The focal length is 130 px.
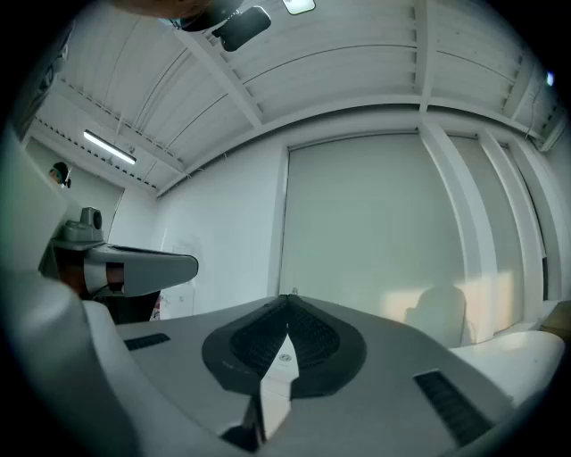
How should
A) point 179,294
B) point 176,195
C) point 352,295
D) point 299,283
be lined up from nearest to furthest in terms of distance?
point 352,295
point 299,283
point 179,294
point 176,195

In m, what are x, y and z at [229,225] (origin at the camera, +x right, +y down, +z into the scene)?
(-0.561, -0.028, 1.253)

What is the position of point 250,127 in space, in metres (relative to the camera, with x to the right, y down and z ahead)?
(-0.444, -1.215, 1.365)

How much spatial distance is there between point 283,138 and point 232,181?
750 mm

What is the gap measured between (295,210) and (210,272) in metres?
1.039

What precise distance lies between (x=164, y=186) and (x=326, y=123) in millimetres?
3216

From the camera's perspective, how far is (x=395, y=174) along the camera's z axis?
928 millimetres

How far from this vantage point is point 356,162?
1.091 meters

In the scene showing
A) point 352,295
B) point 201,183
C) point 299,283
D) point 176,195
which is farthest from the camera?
point 176,195

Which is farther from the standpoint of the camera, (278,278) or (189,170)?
(189,170)

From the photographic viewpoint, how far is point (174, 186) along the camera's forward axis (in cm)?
230.7

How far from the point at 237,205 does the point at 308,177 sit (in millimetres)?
745

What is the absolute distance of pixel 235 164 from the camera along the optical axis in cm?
152.1

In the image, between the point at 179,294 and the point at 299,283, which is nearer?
the point at 299,283

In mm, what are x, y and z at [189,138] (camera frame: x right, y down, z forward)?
(-1374, -1260, 1441)

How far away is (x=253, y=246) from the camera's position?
1071 mm

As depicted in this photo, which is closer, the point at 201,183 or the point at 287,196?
the point at 287,196

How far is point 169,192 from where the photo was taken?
2391 mm

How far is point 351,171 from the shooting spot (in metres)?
1.090

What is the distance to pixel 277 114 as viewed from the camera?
1208 millimetres

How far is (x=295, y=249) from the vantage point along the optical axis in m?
1.093

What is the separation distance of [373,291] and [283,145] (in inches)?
61.92

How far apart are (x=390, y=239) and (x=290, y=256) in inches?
30.72
